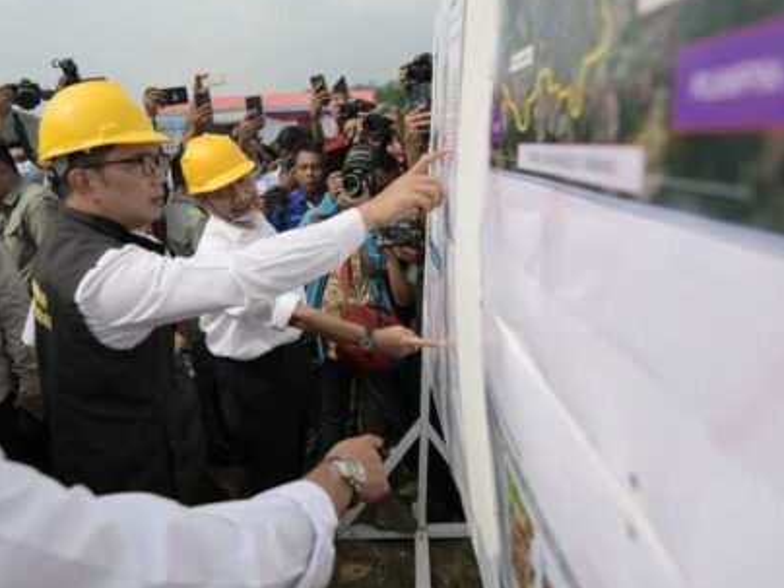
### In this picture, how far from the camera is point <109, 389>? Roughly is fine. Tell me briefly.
Point <109, 389> has a depth from the camera of 1.8 meters.

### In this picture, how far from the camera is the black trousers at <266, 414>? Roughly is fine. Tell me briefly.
The black trousers at <266, 414> has a depth from the camera of 2.5 meters.

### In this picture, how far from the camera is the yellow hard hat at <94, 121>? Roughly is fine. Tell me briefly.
The yellow hard hat at <94, 121> has a depth from the camera of 1.8 meters.

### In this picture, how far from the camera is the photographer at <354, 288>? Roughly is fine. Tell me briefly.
The photographer at <354, 288> has a depth from the camera of 2.7 meters.

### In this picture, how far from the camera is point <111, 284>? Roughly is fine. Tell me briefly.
Point <111, 284> has a depth from the camera of 1.6 meters.

